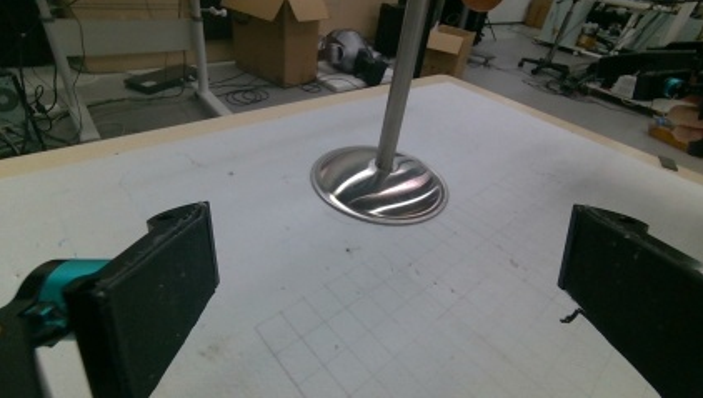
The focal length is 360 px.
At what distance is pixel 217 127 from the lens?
455 millimetres

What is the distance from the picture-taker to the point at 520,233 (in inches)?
13.91

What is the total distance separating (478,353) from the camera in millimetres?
242

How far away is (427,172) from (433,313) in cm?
19.2

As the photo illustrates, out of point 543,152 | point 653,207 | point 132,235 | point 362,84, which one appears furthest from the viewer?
point 362,84

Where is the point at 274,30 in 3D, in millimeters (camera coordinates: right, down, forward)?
(-473, -1027, 2196)

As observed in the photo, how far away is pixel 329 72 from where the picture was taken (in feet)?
8.54

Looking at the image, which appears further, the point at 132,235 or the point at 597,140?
the point at 597,140

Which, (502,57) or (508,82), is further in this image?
(502,57)

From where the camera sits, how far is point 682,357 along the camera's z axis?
0.06 meters

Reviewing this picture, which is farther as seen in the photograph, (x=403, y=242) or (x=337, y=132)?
(x=337, y=132)

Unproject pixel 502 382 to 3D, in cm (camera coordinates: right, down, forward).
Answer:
(9.6, 11.6, 22.8)

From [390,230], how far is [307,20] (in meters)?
2.12

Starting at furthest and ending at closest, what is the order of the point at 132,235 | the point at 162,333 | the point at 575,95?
the point at 575,95 → the point at 132,235 → the point at 162,333

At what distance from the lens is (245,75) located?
2.43 metres

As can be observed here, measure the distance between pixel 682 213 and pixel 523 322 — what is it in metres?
0.32

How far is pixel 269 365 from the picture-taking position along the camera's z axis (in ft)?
0.72

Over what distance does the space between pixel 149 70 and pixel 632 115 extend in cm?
348.6

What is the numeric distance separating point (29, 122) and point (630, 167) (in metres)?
1.81

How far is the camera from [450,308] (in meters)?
0.27

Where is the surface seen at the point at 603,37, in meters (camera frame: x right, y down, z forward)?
(2.519, -1.615, 3.573)

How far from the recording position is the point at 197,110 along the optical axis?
191.1 cm

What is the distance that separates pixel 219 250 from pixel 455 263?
19.6cm
